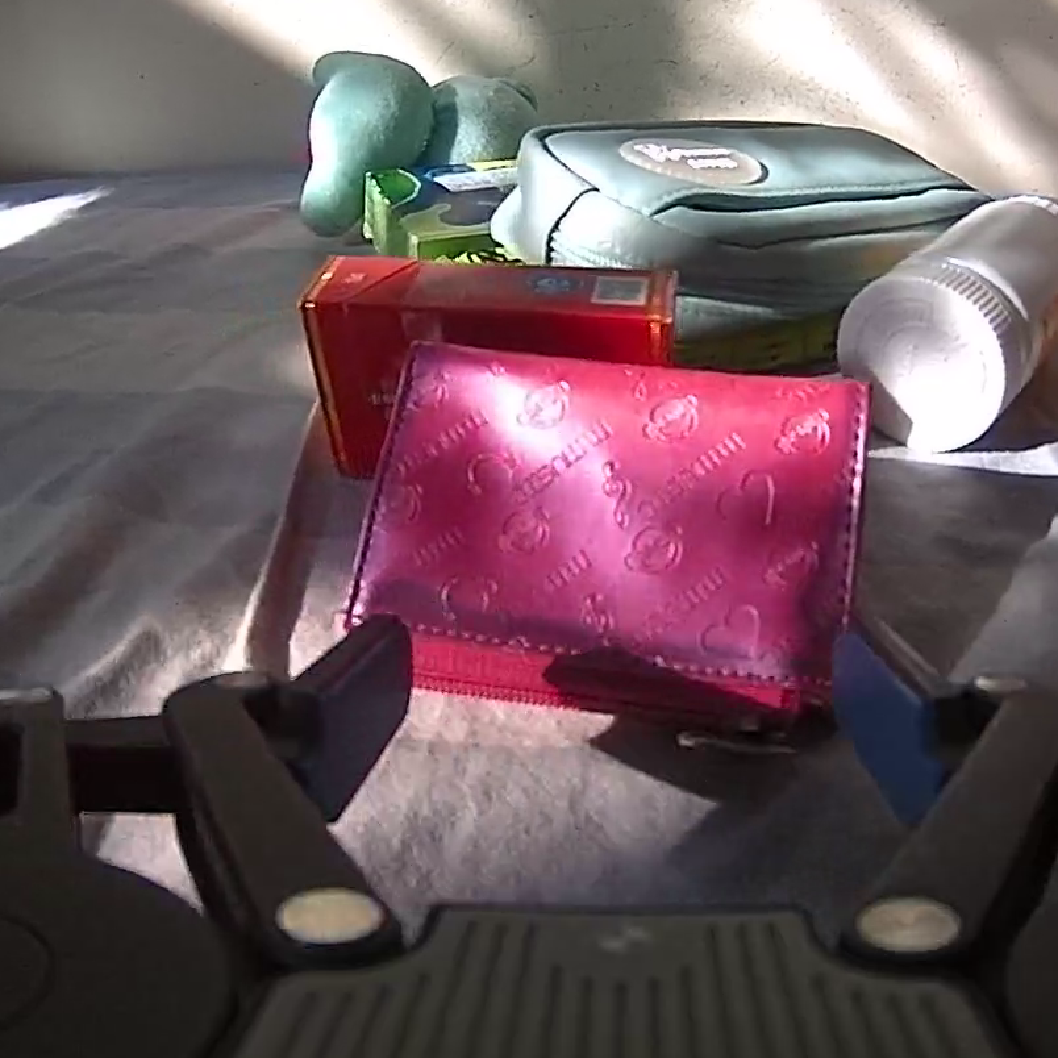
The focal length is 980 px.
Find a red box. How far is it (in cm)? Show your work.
Pixel: (484, 324)
Endpoints: (315, 374), (677, 293)
Size in the image = √((677 - 315)² + (374 - 293)²) = 371 px
Real size ≈ 8.9 cm
Depth = focal length × real size / size in the image = 980 × 8.9 / 371 = 23.5 cm
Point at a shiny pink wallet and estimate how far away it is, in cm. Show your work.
Pixel: (628, 520)
Endpoints: (365, 517), (854, 562)
Size in the image = √((854 - 365)² + (562 - 517)²) = 491 px
Real size ≈ 9.6 cm
Depth = focal length × real size / size in the image = 980 × 9.6 / 491 = 19.2 cm
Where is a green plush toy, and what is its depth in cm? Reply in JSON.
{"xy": [378, 125], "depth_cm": 37.9}
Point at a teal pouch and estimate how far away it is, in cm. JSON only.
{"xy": [734, 192], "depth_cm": 28.3}
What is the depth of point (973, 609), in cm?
21.0
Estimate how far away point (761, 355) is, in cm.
29.4
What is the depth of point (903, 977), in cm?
5.6
